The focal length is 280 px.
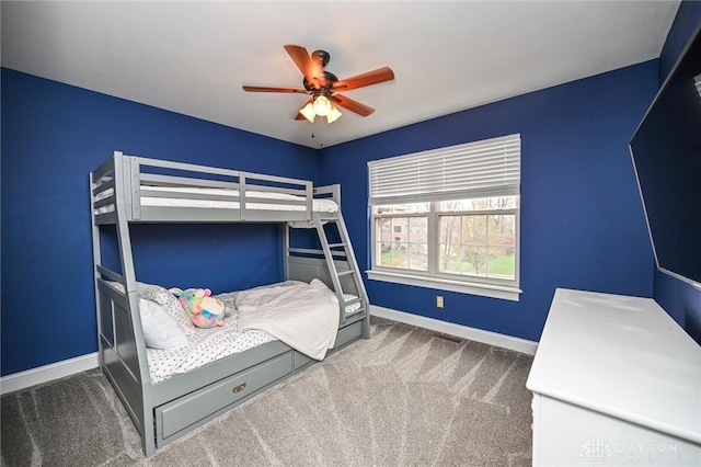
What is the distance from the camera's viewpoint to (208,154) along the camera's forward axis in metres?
3.15

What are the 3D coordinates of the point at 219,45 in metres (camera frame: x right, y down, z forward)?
(-0.85, -1.22, 1.84)

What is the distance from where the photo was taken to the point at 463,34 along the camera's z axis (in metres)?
1.76

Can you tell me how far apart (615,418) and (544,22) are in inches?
78.7

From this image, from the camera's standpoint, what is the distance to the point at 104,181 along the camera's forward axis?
2244mm

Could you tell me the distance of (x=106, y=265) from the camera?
250 cm

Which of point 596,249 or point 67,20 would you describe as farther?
point 596,249

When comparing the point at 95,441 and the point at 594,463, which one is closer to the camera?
the point at 594,463

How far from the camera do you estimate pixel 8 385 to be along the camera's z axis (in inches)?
81.7

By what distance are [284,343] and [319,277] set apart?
1232 mm

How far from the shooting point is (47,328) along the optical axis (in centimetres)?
226

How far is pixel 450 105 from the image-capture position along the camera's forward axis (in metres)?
2.82

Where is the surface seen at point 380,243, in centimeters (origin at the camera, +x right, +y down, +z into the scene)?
(40, 14, 371)

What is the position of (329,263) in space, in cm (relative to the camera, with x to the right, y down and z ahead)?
(-21, 29, 277)

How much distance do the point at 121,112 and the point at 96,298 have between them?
1660mm

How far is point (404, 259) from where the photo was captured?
11.5 feet

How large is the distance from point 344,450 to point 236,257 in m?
2.46

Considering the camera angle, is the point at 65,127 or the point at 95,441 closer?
the point at 95,441

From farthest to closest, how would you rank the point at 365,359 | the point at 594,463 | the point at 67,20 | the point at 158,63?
1. the point at 365,359
2. the point at 158,63
3. the point at 67,20
4. the point at 594,463

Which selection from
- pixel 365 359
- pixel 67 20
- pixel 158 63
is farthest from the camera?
pixel 365 359

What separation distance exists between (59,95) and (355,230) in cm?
306

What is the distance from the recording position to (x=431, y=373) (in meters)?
2.30

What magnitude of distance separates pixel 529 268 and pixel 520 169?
90 centimetres
